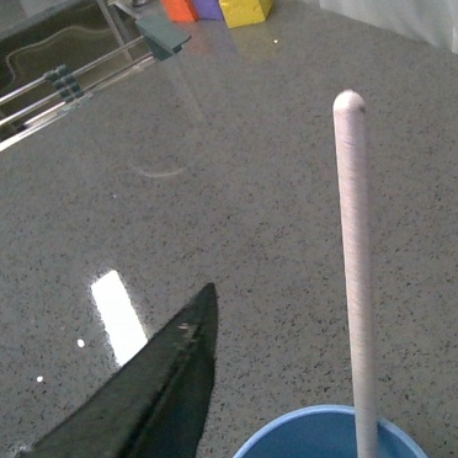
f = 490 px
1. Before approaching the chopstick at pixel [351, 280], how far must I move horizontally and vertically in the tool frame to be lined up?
right by 0.2 inches; down by 0.8 inches
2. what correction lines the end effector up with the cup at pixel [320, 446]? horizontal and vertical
left by 0.0 inches; down by 5.2 inches
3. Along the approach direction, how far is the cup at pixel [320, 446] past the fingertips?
around 2.0 inches
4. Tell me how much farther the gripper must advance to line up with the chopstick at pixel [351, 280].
around 1.2 inches
